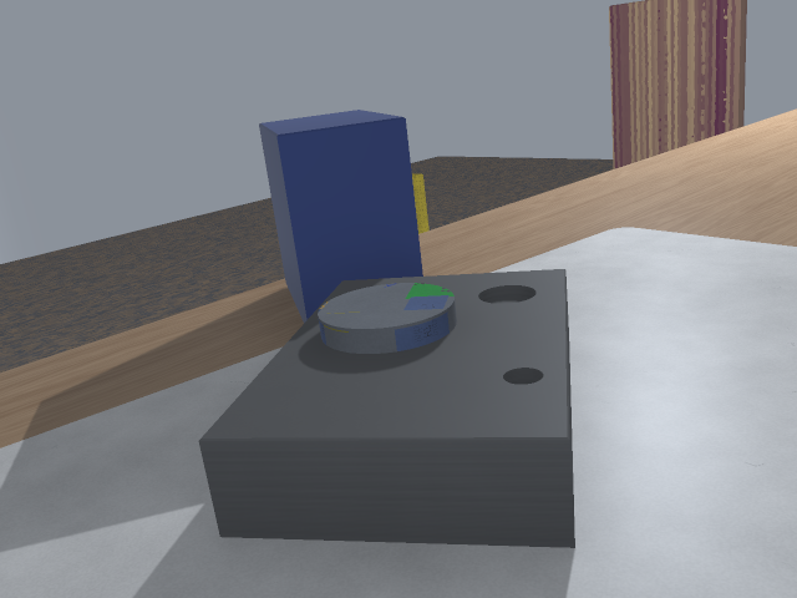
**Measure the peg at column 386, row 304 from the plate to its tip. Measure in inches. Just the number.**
0.3

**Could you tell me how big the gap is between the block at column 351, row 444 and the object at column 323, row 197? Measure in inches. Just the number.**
0.8

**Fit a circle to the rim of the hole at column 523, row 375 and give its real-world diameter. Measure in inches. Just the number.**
0.4

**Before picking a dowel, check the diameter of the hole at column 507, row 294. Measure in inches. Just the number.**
0.8

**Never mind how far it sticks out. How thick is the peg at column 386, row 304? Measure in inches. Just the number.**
1.9

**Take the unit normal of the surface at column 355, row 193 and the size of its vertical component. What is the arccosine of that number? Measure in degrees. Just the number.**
90

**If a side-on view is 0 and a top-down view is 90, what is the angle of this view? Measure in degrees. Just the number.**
18

